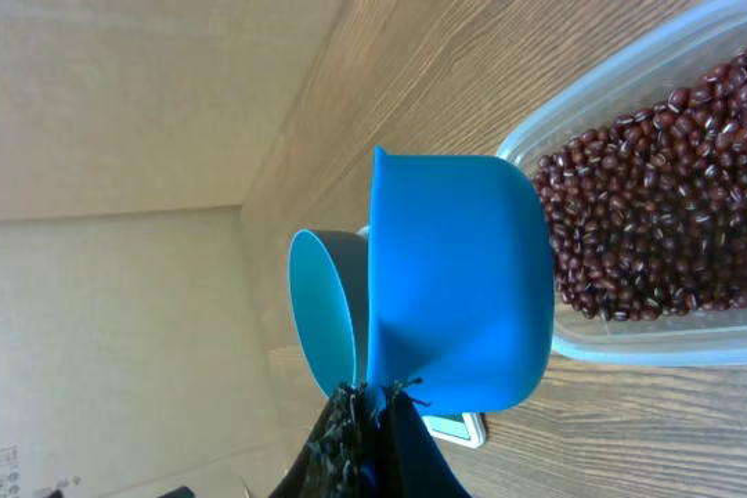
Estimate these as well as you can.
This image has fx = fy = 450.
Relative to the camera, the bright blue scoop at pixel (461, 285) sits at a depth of 11cm.
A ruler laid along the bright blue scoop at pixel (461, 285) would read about 7cm.
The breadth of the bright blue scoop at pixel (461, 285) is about 5cm.
